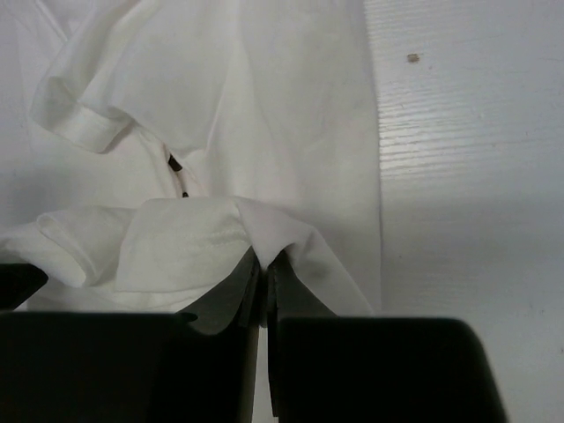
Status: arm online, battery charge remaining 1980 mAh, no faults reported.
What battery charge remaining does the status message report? The status message reports 1980 mAh remaining.
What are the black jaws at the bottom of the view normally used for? They are normally used for gripping and holding objects.
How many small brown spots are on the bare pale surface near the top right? There is one small brown spot there.
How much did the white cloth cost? I can't tell what the white cloth cost from a photo.
What's the depth of the spot @ [291, 115] in this frame, in inches? Tell me briefly. Roughly 7.7 inches.
